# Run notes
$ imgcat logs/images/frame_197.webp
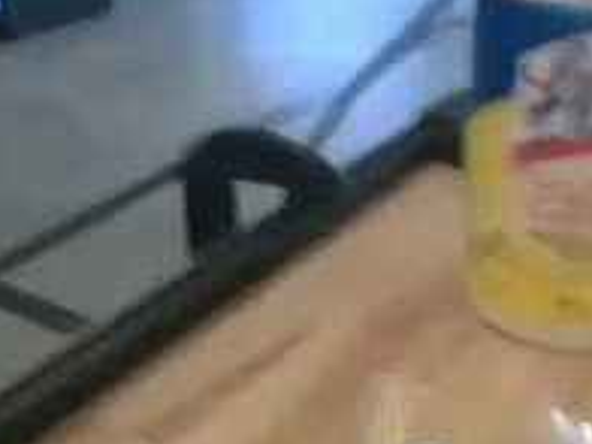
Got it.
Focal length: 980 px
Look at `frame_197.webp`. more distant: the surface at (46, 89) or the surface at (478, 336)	the surface at (46, 89)
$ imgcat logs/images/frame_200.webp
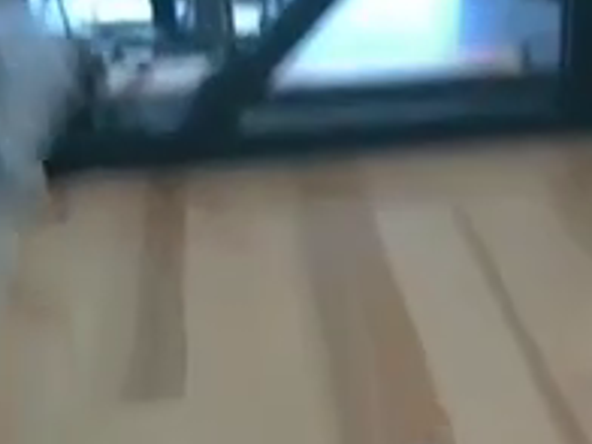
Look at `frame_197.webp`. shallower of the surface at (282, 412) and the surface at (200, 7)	the surface at (282, 412)
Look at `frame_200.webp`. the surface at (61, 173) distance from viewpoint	55.2 cm
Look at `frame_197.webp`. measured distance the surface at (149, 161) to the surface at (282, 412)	231.4 cm
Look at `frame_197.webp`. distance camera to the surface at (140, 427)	41.6 cm
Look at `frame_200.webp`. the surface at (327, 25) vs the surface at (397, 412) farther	the surface at (327, 25)
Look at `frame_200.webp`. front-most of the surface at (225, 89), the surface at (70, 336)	the surface at (70, 336)
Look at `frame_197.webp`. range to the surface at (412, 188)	59.8 cm
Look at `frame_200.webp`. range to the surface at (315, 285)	42.9 cm
